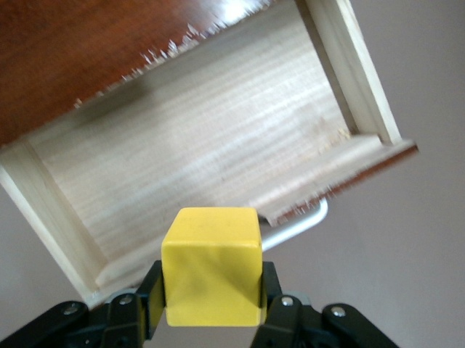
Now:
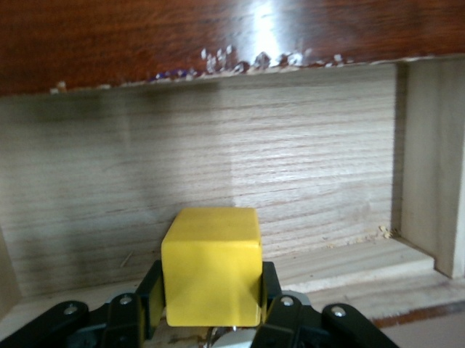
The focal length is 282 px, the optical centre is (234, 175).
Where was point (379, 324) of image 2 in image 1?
[338, 190]
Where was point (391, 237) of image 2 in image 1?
[351, 136]
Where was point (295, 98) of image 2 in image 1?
[233, 62]
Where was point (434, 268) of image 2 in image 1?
[381, 141]
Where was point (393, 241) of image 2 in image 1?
[354, 138]
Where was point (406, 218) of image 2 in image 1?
[355, 116]
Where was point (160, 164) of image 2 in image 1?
[161, 142]
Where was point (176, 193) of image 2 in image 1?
[178, 158]
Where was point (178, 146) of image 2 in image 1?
[167, 126]
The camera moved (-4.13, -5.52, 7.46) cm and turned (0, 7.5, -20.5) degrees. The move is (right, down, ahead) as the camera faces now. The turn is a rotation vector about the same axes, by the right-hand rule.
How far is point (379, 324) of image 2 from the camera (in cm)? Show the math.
In image 1: (338, 190)
Lens distortion: small
With the camera's turn undone = (338, 190) rotated by (0, -7.5, 20.5) degrees = (287, 217)
Disparity in y = 217 - 324 = -107 px
Pixels from centre = 217 - 175 = 42 px
Depth = (focal length * move down - pixels from centre * move ahead) / disparity = (282 * (-5.52) - 42 * 7.46) / (-107) = (-1556.64 - 313.32) / (-107) = -1869.96 / (-107) = 17.5 cm
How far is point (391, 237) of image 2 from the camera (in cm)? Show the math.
In image 1: (351, 136)
Lens distortion: small
With the camera's turn undone = (351, 136) rotated by (0, -7.5, 20.5) degrees = (316, 173)
Disparity in x = 316 - 391 = -75 px
Pixels from centre = 316 - 234 = 82 px
Depth = (focal length * move right - pixels from centre * move ahead) / disparity = (282 * (-4.13) - 82 * 7.46) / (-75) = (-1164.66 - 611.72) / (-75) = -1776.38 / (-75) = 23.7 cm
